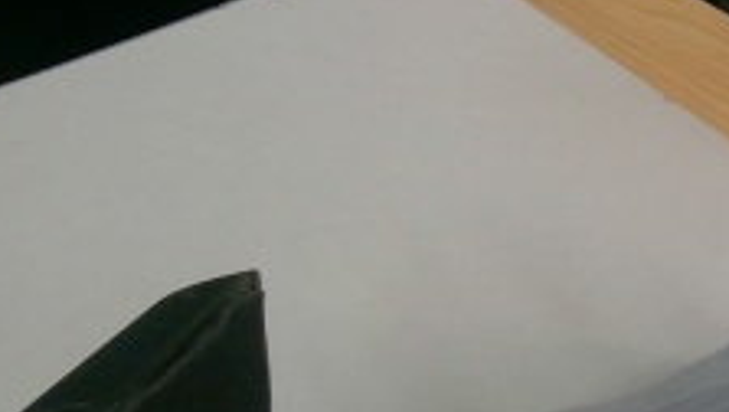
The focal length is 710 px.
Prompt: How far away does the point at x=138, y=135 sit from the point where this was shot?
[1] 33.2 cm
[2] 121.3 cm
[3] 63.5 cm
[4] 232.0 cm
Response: [1] 33.2 cm

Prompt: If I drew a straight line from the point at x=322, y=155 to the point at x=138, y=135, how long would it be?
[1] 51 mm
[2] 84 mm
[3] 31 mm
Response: [2] 84 mm

